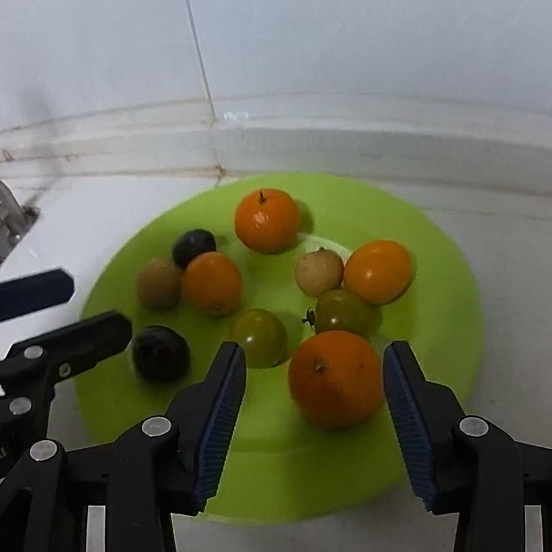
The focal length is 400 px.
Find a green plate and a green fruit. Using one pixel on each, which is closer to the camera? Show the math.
Green plate: pixel (288, 471), depth ≈ 14.3 cm
Green fruit: pixel (260, 332), depth ≈ 17.8 cm
Comparison: 14.3 < 17.8
Closer to the camera: green plate
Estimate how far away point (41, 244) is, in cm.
29.0
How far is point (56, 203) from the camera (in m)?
0.34
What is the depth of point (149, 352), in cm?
17.5
